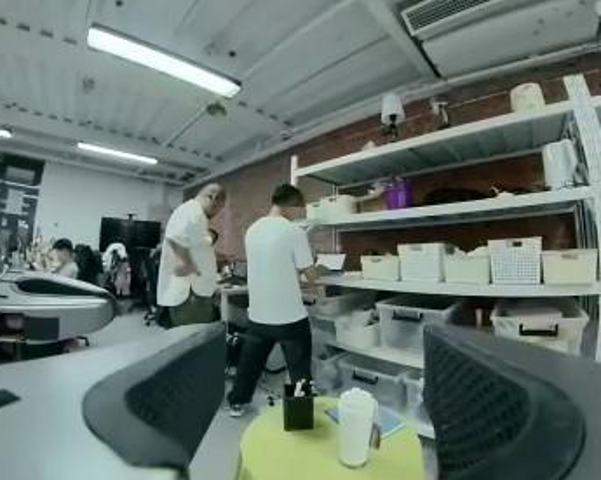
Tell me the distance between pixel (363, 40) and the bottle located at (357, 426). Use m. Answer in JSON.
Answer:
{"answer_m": 2.40}
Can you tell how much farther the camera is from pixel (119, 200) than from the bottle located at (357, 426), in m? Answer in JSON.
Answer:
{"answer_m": 4.30}
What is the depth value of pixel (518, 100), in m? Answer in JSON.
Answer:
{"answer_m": 1.01}
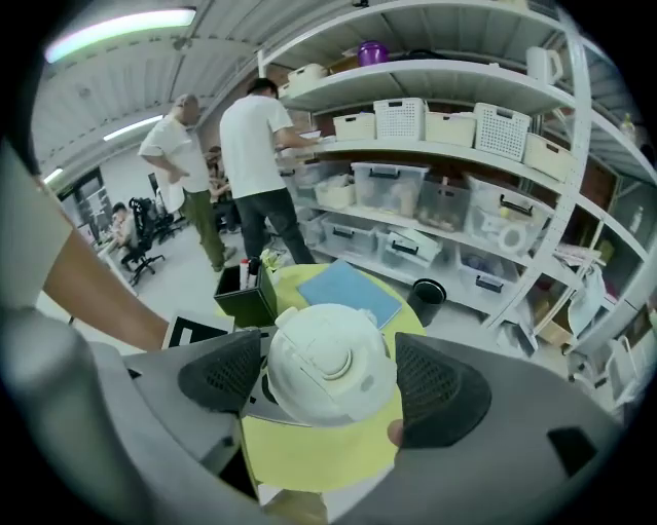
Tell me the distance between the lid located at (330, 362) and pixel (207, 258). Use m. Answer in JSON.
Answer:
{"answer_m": 2.43}
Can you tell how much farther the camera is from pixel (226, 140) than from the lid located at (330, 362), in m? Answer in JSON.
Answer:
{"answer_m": 0.58}
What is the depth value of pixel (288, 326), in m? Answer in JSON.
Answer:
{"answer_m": 0.11}
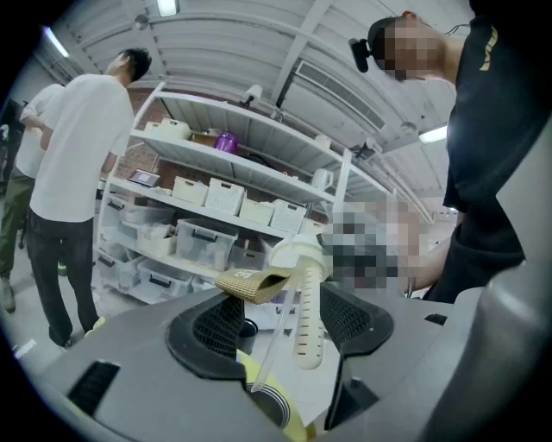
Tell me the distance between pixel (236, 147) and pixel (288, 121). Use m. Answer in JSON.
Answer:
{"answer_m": 1.14}
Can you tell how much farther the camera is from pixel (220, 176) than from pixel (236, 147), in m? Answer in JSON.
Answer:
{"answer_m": 0.43}
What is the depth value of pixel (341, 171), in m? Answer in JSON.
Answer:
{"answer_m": 1.17}
